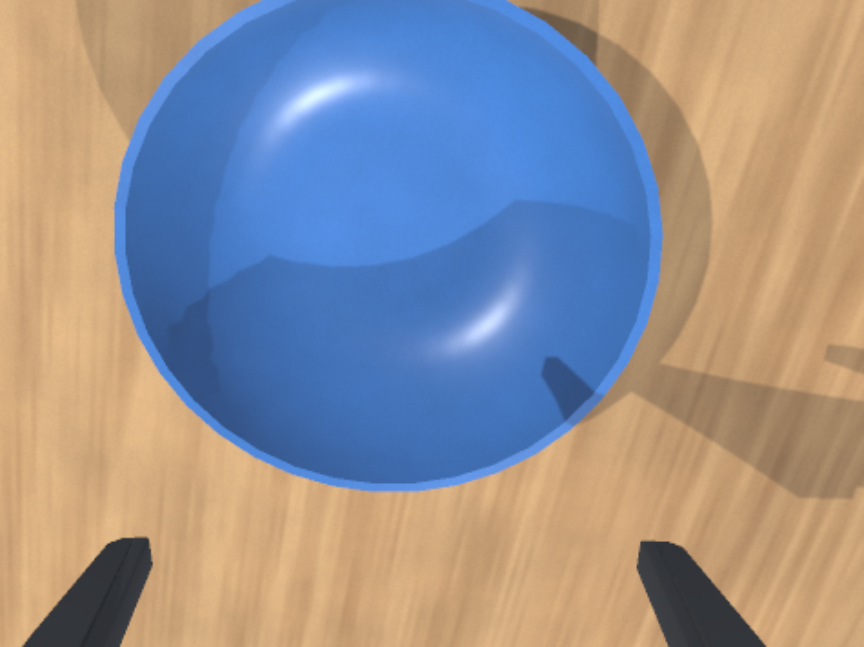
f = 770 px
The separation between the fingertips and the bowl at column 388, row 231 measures 137 mm.
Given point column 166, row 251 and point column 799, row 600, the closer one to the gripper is point column 166, row 251.
